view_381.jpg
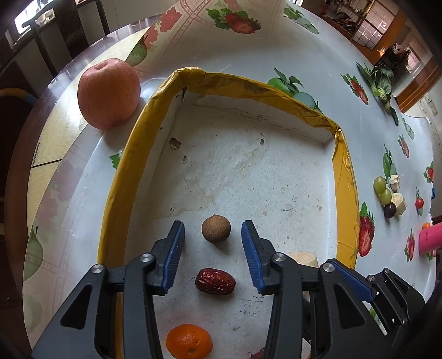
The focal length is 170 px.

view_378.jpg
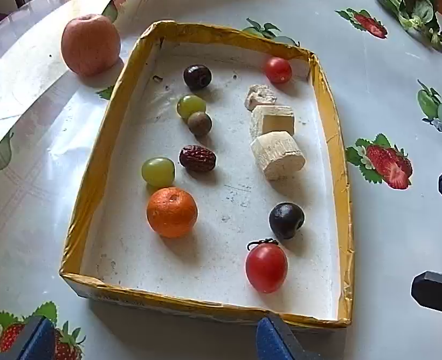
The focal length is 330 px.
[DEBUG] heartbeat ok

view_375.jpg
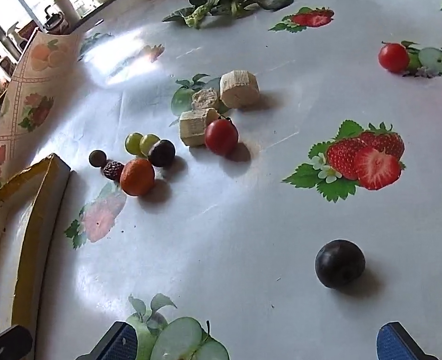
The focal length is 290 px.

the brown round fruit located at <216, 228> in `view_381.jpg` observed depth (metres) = 0.11
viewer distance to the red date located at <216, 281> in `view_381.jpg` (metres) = 0.10
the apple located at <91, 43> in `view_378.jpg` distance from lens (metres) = 0.32
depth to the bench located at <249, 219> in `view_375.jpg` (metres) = 0.20
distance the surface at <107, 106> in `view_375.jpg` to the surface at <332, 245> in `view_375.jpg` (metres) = 0.37
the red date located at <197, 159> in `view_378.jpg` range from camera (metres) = 0.27
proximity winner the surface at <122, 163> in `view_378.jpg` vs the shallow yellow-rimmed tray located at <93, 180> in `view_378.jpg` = shallow yellow-rimmed tray located at <93, 180> in `view_378.jpg`
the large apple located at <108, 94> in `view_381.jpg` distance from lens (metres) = 0.11
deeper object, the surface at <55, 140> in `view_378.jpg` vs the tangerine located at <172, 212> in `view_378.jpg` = surface at <55, 140> in `view_378.jpg`
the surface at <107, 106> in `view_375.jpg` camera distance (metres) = 0.40
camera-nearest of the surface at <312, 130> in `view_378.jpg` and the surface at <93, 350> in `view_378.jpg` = surface at <93, 350> in `view_378.jpg`
